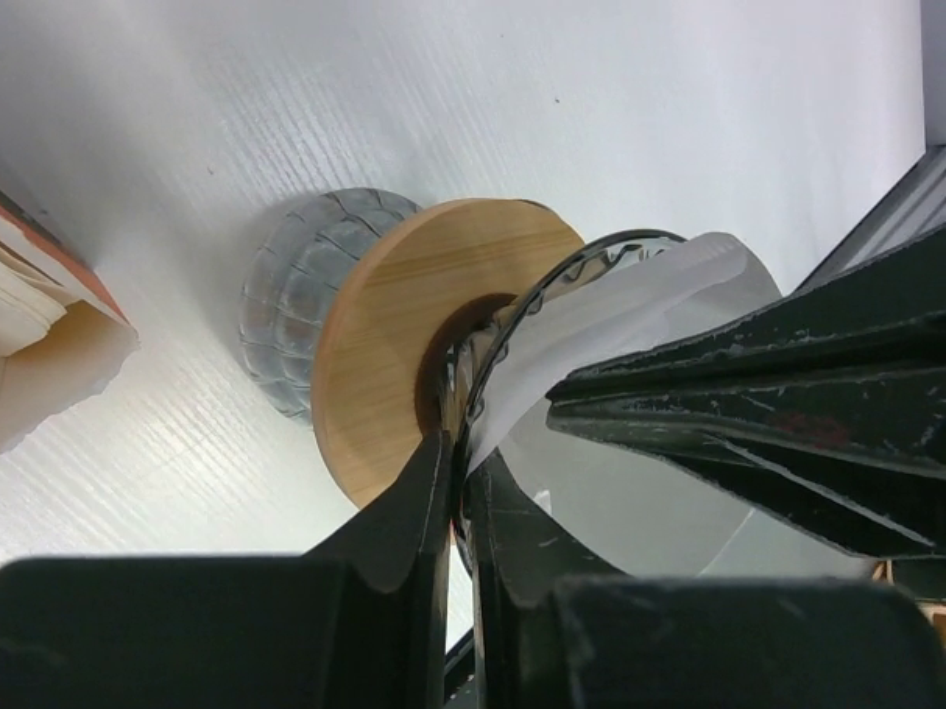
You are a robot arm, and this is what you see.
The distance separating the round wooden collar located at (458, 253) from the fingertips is 6.6 centimeters.
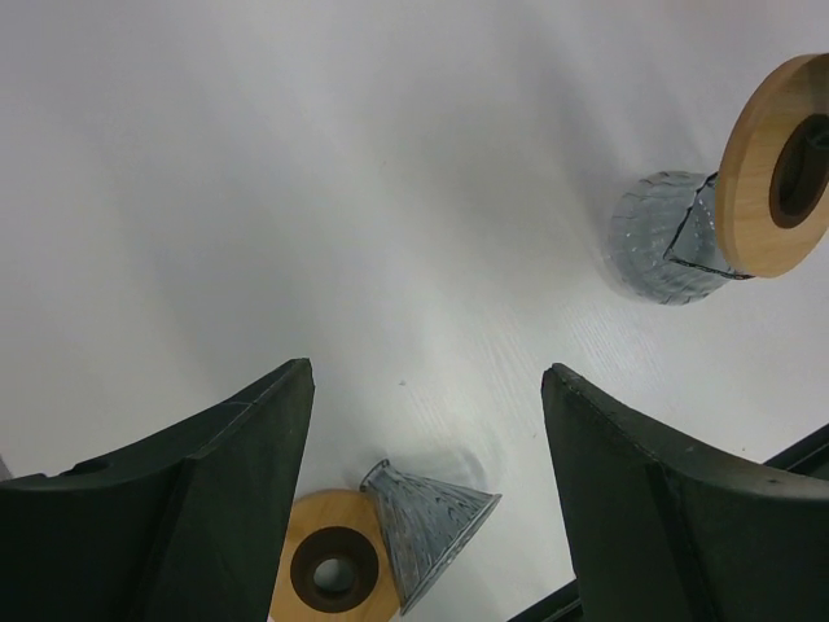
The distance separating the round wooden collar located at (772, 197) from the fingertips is 24.0 centimeters.
